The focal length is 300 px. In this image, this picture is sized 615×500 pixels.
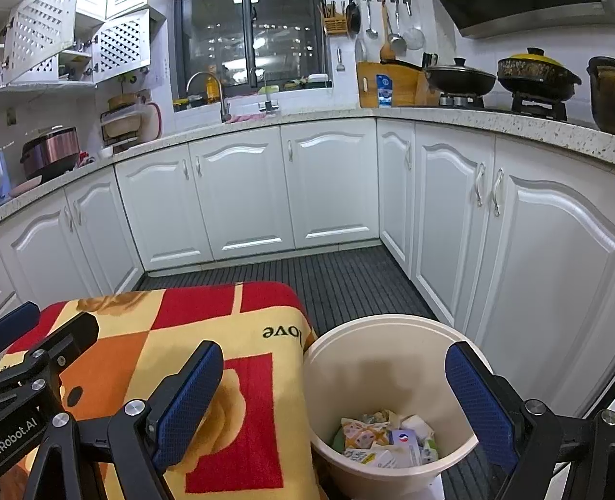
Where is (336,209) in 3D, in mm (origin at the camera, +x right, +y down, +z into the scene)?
(147, -213, 1534)

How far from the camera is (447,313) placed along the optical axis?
35.20 inches

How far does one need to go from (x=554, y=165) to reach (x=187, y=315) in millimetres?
645

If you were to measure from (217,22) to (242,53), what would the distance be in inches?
13.48

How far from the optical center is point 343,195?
1.505 m

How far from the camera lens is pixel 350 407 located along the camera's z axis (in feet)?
1.567

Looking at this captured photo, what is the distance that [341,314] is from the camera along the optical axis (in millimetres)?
1165

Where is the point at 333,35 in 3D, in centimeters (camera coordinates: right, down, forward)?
(13.8, -141.3, 158.1)

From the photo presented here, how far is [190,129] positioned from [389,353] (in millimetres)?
1873

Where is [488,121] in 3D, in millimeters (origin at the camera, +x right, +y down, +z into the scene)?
(374, -279, 502)

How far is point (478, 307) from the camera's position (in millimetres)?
698

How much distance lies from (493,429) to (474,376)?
2.2cm

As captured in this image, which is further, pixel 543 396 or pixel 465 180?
pixel 465 180

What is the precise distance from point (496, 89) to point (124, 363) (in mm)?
1588

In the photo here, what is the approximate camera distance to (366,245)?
1655 mm

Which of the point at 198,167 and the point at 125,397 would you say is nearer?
the point at 125,397

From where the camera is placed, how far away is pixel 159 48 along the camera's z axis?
1.493m

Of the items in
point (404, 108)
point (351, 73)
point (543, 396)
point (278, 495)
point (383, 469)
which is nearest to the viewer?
point (278, 495)

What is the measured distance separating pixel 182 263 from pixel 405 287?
1193 millimetres

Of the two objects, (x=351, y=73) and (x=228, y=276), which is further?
(x=351, y=73)

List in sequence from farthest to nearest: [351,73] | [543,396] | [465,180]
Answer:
[351,73], [465,180], [543,396]

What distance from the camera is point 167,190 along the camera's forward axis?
55.29 inches

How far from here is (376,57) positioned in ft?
4.698
